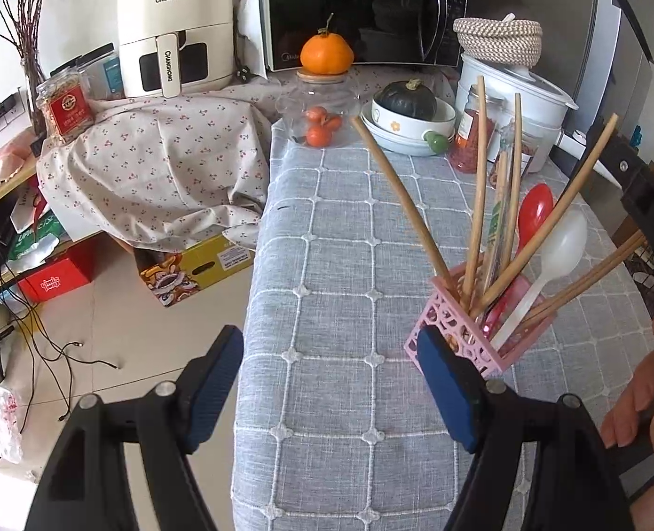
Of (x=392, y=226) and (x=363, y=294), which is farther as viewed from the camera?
(x=392, y=226)

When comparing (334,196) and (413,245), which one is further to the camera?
(334,196)

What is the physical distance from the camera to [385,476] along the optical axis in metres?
0.18

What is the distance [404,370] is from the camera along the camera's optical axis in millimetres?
239

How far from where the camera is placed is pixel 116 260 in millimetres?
705

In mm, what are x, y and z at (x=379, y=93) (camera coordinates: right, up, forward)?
(90, 297, 430)

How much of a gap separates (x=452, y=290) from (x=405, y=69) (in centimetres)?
57.6

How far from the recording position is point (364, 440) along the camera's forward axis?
0.20 m

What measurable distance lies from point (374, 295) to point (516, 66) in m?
0.48

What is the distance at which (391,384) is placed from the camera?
0.755ft

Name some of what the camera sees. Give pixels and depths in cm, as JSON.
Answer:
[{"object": "pink holder", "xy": [464, 332], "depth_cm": 16.2}]

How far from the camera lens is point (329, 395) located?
225 millimetres

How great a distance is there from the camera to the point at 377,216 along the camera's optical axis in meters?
0.36

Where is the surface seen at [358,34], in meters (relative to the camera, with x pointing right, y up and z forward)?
(0.058, 0.432, 0.412)

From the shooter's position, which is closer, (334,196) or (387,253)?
(387,253)

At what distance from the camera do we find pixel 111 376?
49.9cm

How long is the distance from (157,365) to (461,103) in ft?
2.67

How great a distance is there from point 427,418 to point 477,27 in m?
0.55
